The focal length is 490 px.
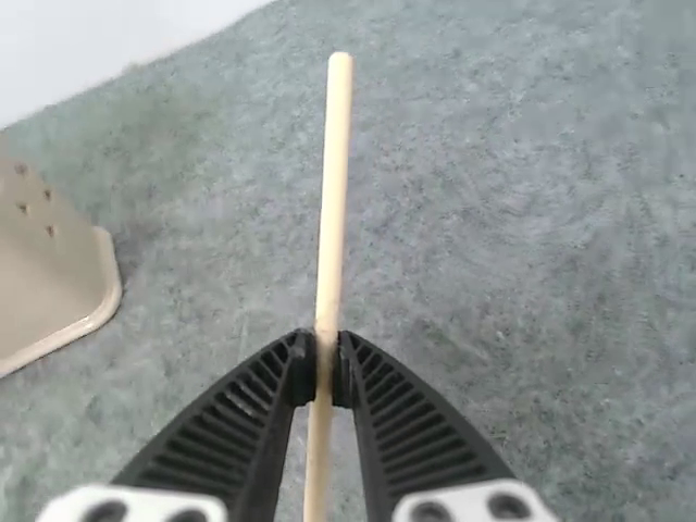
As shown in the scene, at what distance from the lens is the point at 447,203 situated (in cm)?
23.9

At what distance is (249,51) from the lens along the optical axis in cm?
36.1

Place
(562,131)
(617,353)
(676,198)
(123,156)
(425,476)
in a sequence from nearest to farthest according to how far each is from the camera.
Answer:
(425,476), (617,353), (676,198), (562,131), (123,156)

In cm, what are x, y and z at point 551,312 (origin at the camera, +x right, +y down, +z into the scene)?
(7.7, 2.0, 19.7)

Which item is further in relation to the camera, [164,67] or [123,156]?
[164,67]

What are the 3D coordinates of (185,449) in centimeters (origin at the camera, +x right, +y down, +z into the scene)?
(-3.1, 3.3, 8.7)

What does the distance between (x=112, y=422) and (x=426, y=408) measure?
0.172 m

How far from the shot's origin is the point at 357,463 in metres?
0.182

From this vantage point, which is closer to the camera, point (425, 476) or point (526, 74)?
point (425, 476)

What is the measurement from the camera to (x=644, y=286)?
7.64 inches

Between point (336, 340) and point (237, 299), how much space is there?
0.114m

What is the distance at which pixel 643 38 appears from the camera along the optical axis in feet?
0.882

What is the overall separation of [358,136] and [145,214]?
0.435 feet

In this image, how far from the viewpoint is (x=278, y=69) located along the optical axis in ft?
1.111

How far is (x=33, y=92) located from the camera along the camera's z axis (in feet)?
1.240

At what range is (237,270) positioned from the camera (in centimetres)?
24.7

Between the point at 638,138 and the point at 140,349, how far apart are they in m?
0.257

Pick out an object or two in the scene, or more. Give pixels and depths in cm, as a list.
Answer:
- chopstick [334,164]: 13.3 cm
